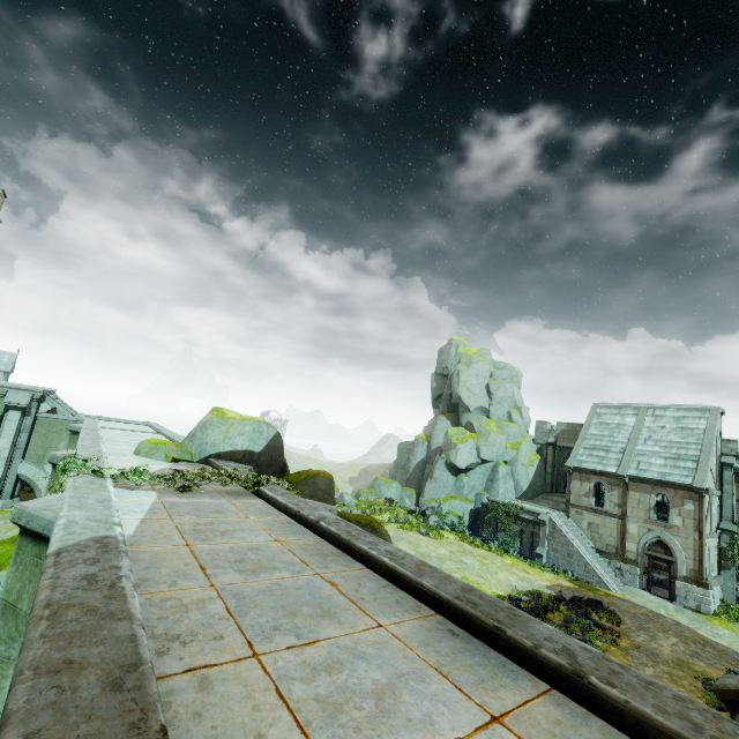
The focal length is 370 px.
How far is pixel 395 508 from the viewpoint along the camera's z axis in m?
33.1

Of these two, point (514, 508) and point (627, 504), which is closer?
point (627, 504)

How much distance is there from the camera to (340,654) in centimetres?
311

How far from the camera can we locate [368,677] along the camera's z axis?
9.43 feet

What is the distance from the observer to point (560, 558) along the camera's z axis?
27156 mm

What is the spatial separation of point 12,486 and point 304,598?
23.3 metres

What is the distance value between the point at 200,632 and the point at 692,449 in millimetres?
33397

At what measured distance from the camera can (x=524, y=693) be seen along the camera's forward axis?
2971mm

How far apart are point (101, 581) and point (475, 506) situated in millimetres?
36061

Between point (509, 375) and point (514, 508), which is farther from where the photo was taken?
point (509, 375)

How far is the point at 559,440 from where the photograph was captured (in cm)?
3641

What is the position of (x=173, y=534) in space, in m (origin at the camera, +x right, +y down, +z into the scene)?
(-2.83, 2.38, 5.34)

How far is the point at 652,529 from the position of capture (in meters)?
25.5

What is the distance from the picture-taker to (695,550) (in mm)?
23547

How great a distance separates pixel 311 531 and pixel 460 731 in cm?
438

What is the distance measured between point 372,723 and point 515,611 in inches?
85.9

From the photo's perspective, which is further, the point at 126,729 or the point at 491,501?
the point at 491,501

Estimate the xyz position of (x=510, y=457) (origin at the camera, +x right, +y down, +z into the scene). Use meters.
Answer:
(13.79, 8.61, 36.03)

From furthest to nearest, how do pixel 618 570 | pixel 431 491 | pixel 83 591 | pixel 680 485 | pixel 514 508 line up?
pixel 431 491, pixel 514 508, pixel 618 570, pixel 680 485, pixel 83 591

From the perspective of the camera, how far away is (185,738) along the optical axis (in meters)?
2.10

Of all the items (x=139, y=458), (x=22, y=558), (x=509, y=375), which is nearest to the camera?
(x=22, y=558)

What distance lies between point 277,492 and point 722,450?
37.2m

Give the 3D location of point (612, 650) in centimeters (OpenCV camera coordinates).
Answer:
(1075, 1244, 1634)
